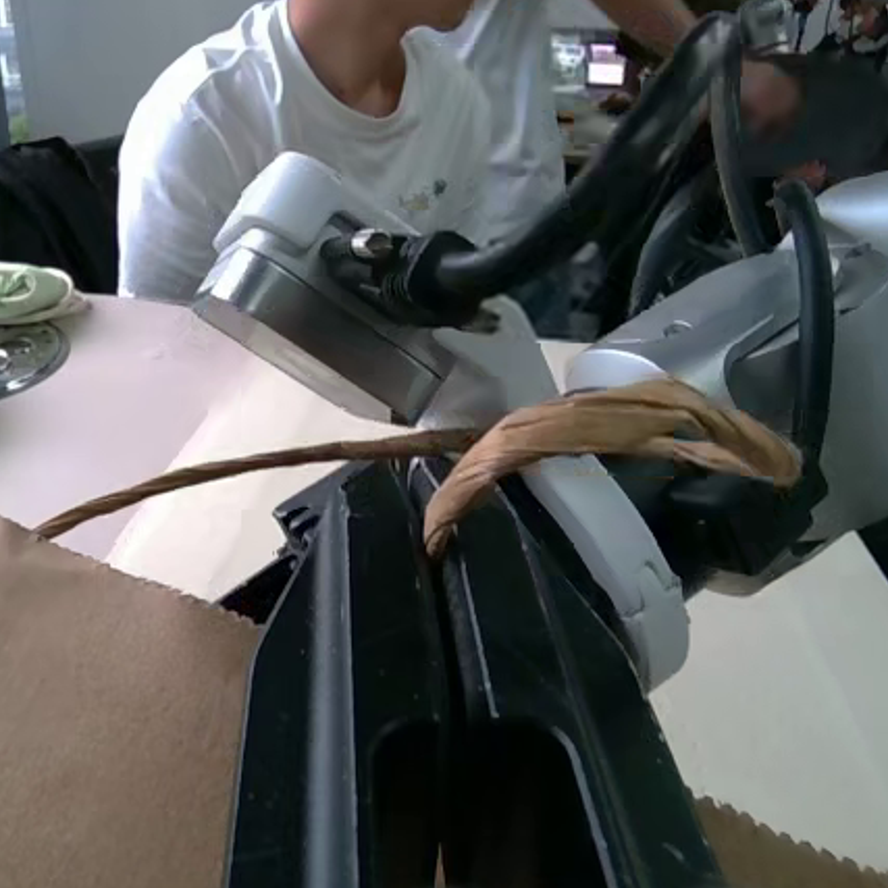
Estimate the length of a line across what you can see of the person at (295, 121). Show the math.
Actual size ≈ 39.3 cm
Edge pixels: (129, 121), (491, 121)
Apparent size = 491 − 129 = 362 px
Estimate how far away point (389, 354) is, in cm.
12.1
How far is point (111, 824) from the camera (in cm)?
9.2
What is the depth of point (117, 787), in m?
0.094
